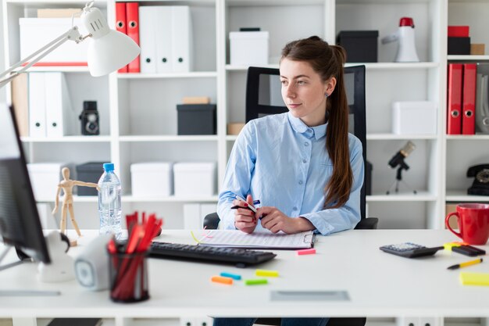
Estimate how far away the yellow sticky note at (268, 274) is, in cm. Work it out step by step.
Endpoints: (255, 272), (279, 274)
Physical size: about 5.0 cm
Size in pixels = sqrt((279 - 255)^2 + (274 - 272)^2) = 24 px
Focal length: about 560 px
Distance = focal length * physical size / size in pixels = 560 * 5.0 / 24 = 116.7 cm
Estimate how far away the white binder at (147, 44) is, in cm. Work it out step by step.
Endpoints: (147, 6), (148, 73)
Physical size: about 36.1 cm
Size in pixels = sqrt((148 - 147)^2 + (73 - 6)^2) = 67 px
Distance = focal length * physical size / size in pixels = 560 * 36.1 / 67 = 301.7 cm
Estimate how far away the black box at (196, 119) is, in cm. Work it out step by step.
Endpoints: (177, 119), (216, 119)
Physical size: about 21.8 cm
Size in pixels = 216 - 177 = 39 px
Distance = focal length * physical size / size in pixels = 560 * 21.8 / 39 = 313.0 cm
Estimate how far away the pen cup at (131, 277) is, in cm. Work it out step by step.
Endpoints: (128, 254), (128, 303)
Physical size: about 8.6 cm
Size in pixels = 303 - 254 = 49 px
Distance = focal length * physical size / size in pixels = 560 * 8.6 / 49 = 98.3 cm
